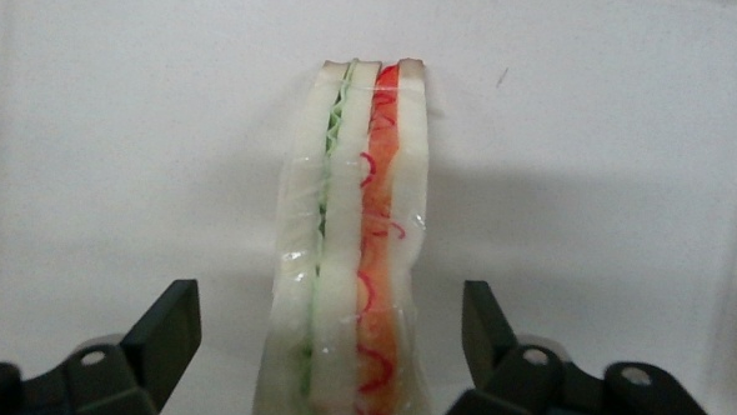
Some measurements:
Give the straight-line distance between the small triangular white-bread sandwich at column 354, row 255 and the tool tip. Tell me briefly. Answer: 2.3 cm in a straight line.
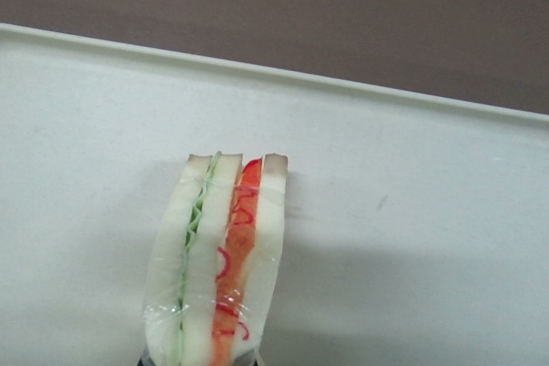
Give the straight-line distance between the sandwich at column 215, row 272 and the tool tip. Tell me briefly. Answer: 5.0 cm in a straight line.
